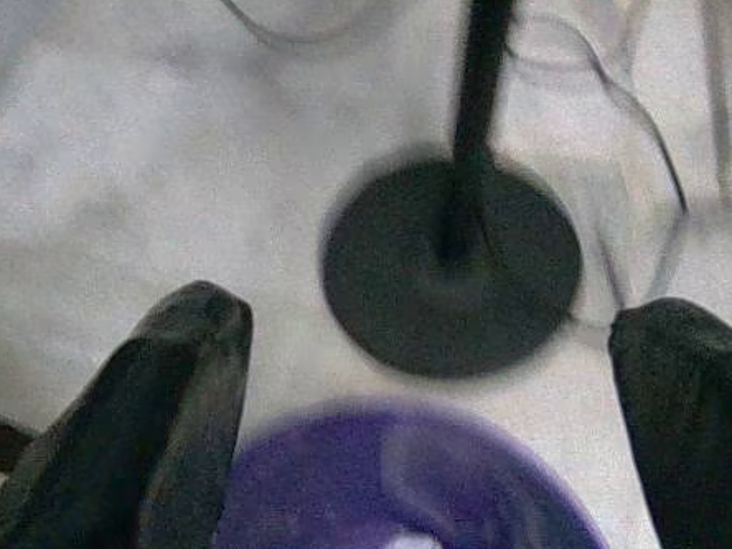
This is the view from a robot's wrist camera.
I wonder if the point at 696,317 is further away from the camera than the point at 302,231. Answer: no
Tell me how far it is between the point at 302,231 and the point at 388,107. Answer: The actual distance between the point at 302,231 and the point at 388,107 is close to 20.5 cm.
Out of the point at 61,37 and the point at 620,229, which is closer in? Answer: Out of the point at 61,37 and the point at 620,229, closest to the camera is the point at 620,229.
